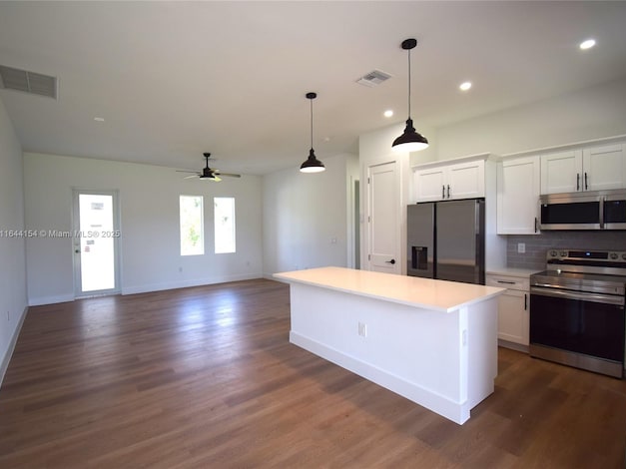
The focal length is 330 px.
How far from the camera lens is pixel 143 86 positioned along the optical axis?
3236 mm

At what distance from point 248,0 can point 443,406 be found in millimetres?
3107

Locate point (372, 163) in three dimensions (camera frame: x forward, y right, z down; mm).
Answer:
(4934, 905, -1080)

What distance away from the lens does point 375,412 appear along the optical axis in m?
2.49

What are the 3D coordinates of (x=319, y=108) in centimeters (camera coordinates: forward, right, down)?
(392, 8, -152)

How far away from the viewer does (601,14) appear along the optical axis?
228 centimetres

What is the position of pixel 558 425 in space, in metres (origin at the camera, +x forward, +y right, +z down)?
(2.32, 1.74, 1.36)

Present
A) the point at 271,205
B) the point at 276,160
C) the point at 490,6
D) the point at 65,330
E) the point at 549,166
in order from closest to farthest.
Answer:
the point at 490,6 → the point at 549,166 → the point at 65,330 → the point at 276,160 → the point at 271,205

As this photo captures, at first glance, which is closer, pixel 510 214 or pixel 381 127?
pixel 510 214

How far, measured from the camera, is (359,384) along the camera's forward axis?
2930 mm

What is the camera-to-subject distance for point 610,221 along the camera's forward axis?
3.17m

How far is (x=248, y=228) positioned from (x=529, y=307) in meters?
6.77

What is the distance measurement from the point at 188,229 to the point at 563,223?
720 centimetres

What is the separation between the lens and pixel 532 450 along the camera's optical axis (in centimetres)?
207

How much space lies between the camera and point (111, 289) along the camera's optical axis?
22.8 feet

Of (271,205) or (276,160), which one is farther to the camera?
(271,205)

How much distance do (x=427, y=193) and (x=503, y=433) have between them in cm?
291

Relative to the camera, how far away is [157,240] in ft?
24.2

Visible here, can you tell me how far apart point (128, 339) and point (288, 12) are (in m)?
4.14

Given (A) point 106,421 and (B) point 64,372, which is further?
(B) point 64,372

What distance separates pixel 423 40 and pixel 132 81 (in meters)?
2.67

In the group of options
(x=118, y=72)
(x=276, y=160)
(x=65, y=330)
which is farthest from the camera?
(x=276, y=160)

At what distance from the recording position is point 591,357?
10.1 feet
